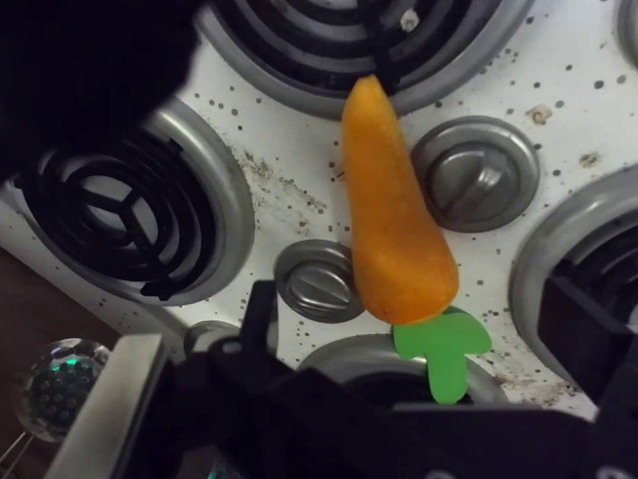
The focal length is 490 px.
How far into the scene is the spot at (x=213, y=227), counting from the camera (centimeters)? Maybe 25.1 cm.
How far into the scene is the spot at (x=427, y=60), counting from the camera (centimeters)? Maybe 16.8 cm.
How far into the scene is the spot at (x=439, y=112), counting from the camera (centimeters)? Maybe 18.3 cm.
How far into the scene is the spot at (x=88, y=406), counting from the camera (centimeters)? Maybe 9.3 cm.
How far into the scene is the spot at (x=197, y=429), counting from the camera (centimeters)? Maybe 11.4 cm.
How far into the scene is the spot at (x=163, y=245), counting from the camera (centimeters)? Maybe 26.6 cm.
